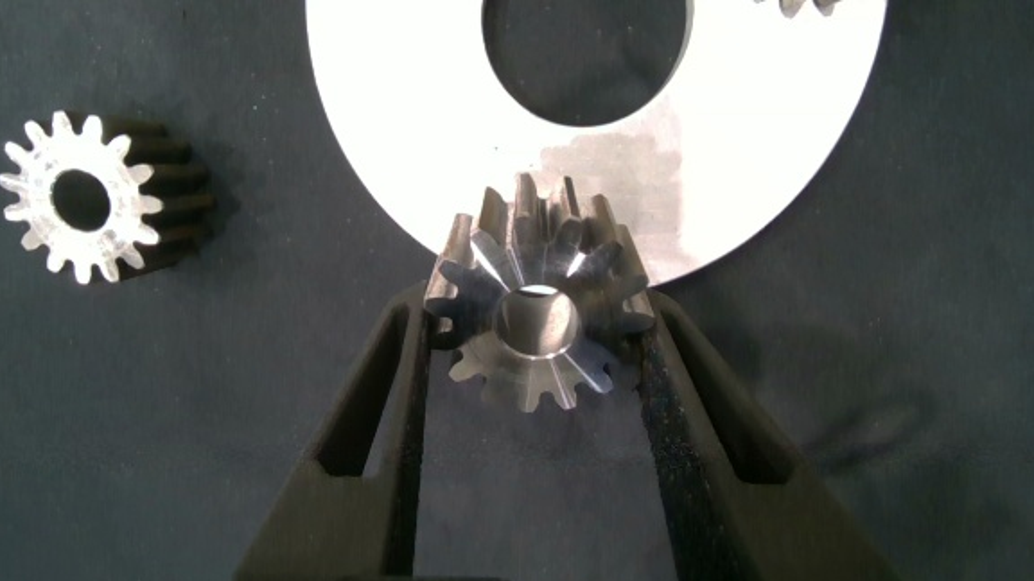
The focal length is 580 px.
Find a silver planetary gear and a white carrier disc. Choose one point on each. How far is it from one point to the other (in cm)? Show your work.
Silver planetary gear: pixel (534, 314), depth ~ 11.4 cm
White carrier disc: pixel (410, 108), depth ~ 15.0 cm
Offset across the image ~ 6.1 cm
Depth offset = 15.0 - 11.4 = 3.6 cm
Distance = sqrt(offset across the image**2 + depth offset**2) = sqrt(6.1**2 + 3.6**2) = 7.1 cm
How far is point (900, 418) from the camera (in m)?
0.171
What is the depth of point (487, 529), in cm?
19.0
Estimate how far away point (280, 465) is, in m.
0.188
